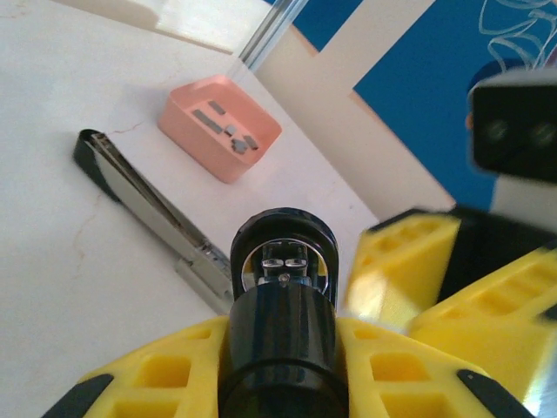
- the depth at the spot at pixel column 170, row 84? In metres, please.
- 0.50 m
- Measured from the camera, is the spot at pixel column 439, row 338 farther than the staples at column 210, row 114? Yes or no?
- No
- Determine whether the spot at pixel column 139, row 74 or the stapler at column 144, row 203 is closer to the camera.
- The stapler at column 144, row 203
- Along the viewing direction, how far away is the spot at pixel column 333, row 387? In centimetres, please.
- 6 cm
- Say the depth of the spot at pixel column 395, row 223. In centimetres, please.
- 16 cm
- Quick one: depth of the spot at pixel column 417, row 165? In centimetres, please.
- 69 cm
